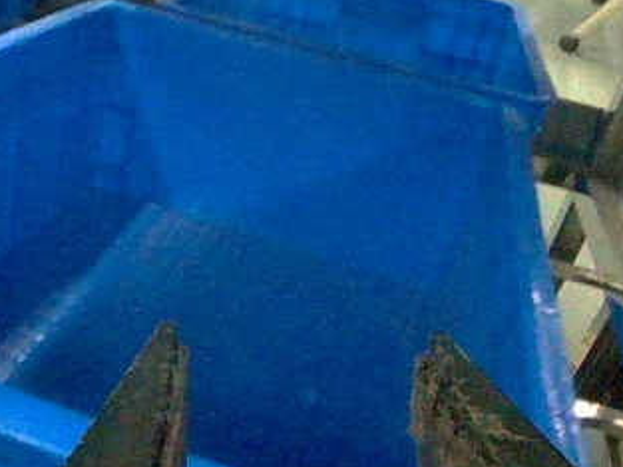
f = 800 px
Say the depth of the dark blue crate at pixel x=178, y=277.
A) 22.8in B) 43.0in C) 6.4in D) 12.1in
A

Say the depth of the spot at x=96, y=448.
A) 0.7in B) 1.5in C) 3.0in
C

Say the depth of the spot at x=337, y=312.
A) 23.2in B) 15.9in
A

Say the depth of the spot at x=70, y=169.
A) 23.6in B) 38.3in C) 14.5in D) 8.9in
A

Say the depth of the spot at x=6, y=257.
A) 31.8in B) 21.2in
B

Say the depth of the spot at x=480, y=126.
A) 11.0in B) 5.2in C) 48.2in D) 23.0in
D

